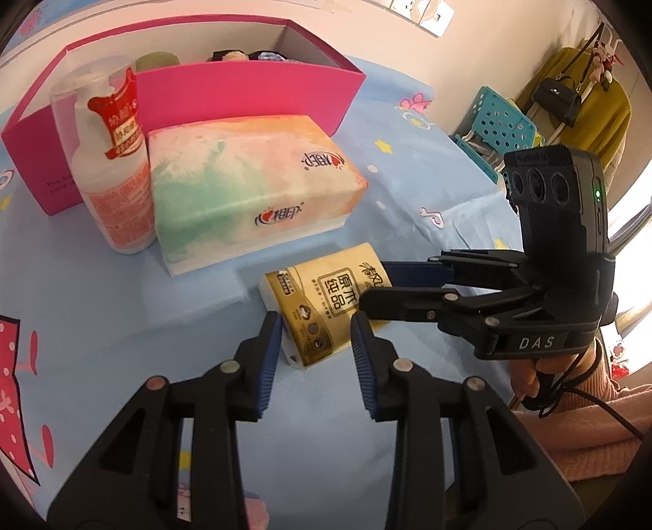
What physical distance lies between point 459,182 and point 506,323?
29.7 centimetres

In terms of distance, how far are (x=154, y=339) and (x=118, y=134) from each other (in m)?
0.105

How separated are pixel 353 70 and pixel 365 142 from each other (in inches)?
4.34

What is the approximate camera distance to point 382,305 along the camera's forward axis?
129 millimetres

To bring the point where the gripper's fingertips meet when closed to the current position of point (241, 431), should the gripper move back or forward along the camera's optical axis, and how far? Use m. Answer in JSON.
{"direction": "back", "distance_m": 0.027}

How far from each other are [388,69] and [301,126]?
38.1cm

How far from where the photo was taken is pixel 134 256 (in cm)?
13.1

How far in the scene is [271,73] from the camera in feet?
0.439

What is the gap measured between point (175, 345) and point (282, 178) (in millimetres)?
107

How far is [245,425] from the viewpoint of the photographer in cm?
10.6

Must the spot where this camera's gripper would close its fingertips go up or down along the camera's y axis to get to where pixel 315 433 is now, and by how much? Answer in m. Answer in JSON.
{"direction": "down", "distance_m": 0.062}

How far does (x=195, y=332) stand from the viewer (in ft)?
0.404

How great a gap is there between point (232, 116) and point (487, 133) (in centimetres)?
80.7

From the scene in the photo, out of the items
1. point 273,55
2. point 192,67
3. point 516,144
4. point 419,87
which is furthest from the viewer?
point 516,144

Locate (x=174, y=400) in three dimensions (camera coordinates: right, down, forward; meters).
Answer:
(-0.045, 0.045, 0.061)

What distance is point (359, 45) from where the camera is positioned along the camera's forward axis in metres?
0.316

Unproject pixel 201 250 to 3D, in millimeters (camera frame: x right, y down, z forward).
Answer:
(-61, -3, 123)

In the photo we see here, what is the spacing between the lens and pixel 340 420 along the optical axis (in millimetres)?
121

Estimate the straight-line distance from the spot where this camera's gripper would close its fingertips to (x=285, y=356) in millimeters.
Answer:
27

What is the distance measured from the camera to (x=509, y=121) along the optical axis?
505mm

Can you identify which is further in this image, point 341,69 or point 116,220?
point 341,69

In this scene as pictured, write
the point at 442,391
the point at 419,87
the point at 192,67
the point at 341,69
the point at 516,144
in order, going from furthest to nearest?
the point at 516,144
the point at 419,87
the point at 341,69
the point at 192,67
the point at 442,391

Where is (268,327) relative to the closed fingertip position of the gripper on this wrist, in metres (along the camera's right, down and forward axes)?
(-0.020, -0.005, -0.028)

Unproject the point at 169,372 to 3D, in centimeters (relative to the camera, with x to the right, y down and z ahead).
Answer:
(-7.8, 6.1, 10.7)

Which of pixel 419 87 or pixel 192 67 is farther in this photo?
pixel 419 87

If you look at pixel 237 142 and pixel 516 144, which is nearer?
pixel 237 142

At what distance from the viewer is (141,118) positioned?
0.110 m
